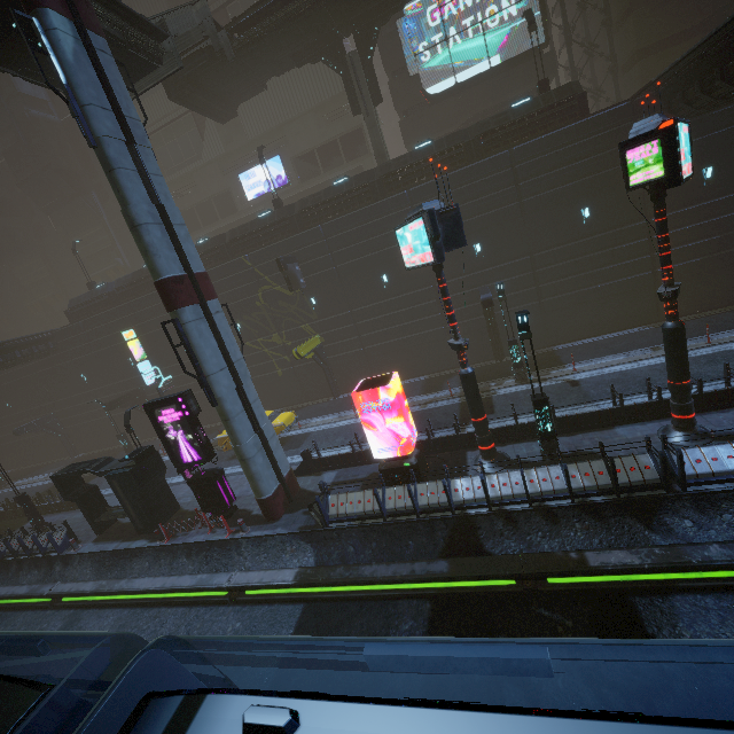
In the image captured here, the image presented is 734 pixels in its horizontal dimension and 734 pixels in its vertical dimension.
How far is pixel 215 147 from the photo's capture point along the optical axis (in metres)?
39.3

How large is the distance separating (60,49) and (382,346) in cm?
2003

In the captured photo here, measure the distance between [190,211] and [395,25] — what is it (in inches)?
1094

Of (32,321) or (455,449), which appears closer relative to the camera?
(455,449)

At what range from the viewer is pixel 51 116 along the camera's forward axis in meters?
41.4

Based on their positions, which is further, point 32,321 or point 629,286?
point 32,321

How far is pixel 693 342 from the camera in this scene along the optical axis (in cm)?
1800

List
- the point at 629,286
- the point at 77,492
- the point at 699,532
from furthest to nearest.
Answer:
the point at 629,286, the point at 77,492, the point at 699,532

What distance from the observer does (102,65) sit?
469 inches

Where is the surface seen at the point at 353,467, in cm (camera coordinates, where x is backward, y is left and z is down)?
(-1719, 62, 470)

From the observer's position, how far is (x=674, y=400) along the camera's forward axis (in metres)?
11.8

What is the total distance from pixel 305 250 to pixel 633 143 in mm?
19490

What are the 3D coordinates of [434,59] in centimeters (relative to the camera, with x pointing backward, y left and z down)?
(-2844, -520, -2386)

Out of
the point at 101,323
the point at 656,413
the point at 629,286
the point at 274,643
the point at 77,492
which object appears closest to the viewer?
the point at 274,643

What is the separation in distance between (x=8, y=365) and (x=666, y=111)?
47.5 m

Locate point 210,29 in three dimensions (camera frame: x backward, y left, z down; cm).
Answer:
(-2102, 896, -1934)

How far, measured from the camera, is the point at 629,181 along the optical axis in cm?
955

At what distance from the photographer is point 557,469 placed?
11.6 meters

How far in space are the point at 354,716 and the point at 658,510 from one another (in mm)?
11080

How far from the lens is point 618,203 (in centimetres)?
2033

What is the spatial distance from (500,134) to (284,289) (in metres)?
16.5

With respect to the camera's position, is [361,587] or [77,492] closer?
[361,587]

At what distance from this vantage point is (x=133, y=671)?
4.51 metres
